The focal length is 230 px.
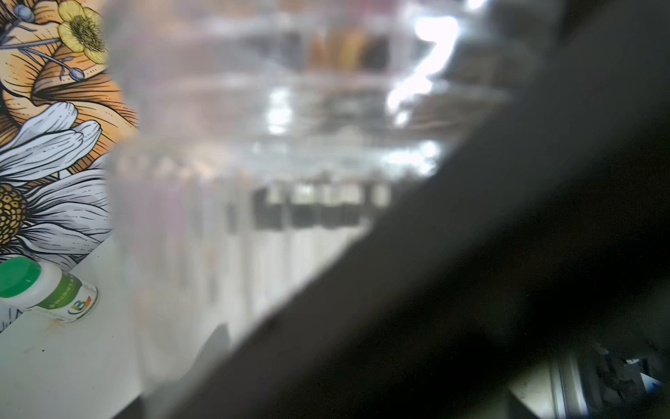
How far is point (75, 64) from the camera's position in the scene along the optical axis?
307 mm

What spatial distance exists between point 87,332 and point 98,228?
0.525 ft

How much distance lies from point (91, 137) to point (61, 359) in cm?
28.6

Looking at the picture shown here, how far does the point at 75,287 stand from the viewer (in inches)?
12.32

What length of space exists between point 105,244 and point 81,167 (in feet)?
0.42

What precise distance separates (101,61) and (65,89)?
0.190 feet

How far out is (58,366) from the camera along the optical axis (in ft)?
0.98

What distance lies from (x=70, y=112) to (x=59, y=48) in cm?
7.3

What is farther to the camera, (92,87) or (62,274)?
(92,87)

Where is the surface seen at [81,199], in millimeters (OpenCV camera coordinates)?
(-383, -4, 364)

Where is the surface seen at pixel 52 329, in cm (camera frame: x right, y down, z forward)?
(-38.0, 16.5, 32.3)

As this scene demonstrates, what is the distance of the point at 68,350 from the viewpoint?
31.1 cm

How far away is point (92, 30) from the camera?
0.31 metres

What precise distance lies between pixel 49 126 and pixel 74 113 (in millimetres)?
32

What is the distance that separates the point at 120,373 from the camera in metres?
0.30

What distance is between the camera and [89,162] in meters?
0.36

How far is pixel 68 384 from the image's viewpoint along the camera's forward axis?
29.1 cm

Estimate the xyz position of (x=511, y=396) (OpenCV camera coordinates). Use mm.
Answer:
(56, 56, 72)

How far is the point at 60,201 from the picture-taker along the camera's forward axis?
13.49 inches
